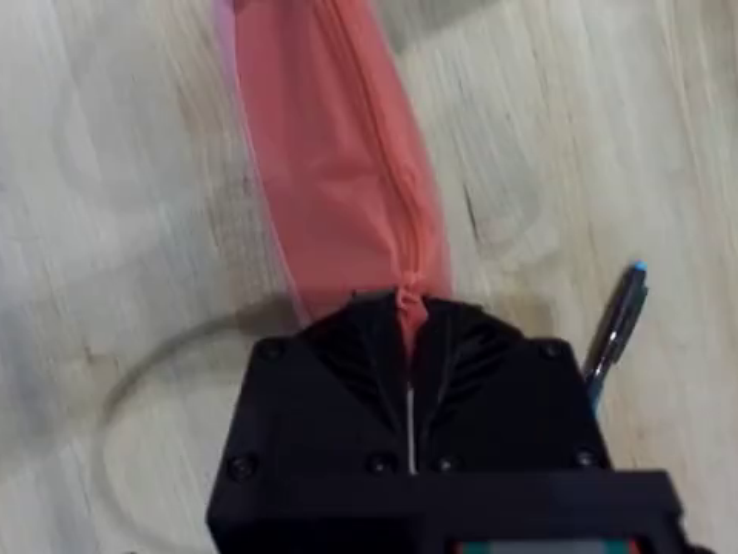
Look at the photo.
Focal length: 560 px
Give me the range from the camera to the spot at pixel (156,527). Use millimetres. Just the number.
299
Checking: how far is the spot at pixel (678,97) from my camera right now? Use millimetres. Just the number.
315
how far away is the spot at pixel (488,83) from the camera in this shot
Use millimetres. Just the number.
307
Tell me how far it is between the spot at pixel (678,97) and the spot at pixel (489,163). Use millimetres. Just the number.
121
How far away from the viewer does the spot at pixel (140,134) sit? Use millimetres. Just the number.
296
